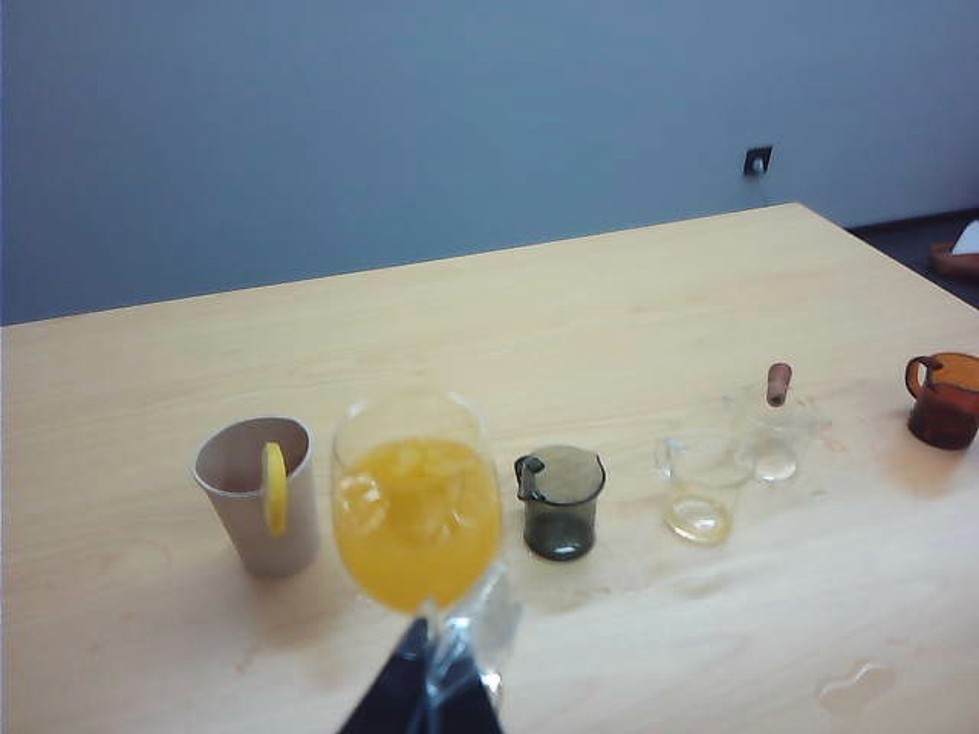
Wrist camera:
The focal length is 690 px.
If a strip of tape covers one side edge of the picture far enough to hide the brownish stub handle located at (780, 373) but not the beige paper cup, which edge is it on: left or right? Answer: right
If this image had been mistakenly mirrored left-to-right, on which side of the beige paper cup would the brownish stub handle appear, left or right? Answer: left
